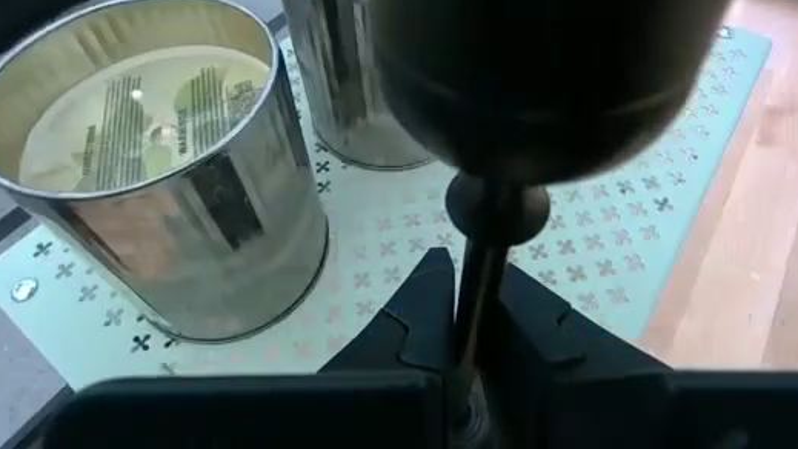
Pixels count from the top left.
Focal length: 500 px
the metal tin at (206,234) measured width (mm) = 69
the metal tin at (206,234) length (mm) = 112
